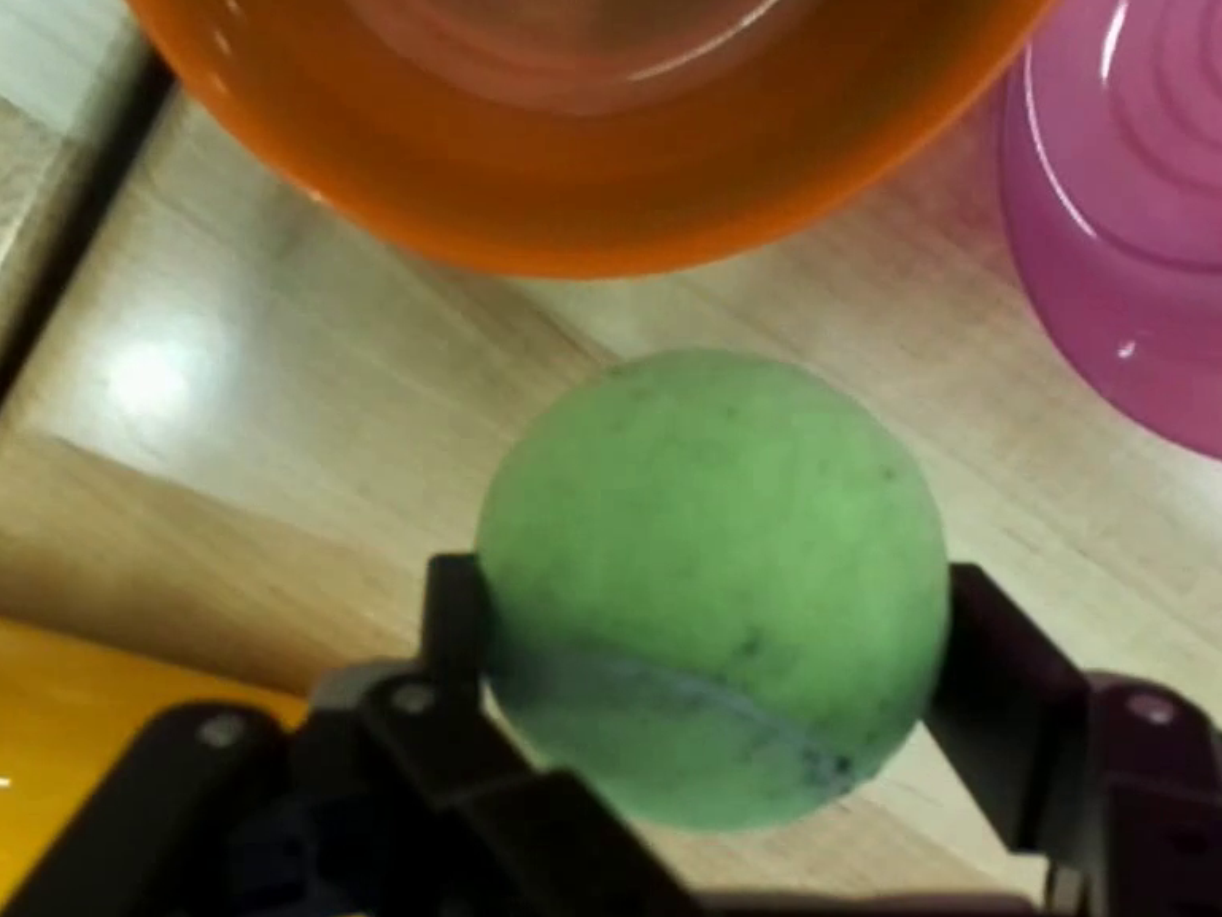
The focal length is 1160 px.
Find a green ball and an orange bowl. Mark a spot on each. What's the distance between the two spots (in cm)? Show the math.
Green ball: pixel (714, 568), depth: about 13.7 cm
Orange bowl: pixel (517, 189), depth: about 16.1 cm
Offset in the image plane: about 5.6 cm
Depth offset = 16.1 - 13.7 = 2.4 cm
Distance = sqrt(offset in the image plane^2 + depth offset^2) = sqrt(5.6^2 + 2.4^2) = 6.1 cm
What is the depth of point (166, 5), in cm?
14.0
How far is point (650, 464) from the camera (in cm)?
14.2
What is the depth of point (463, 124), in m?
0.172
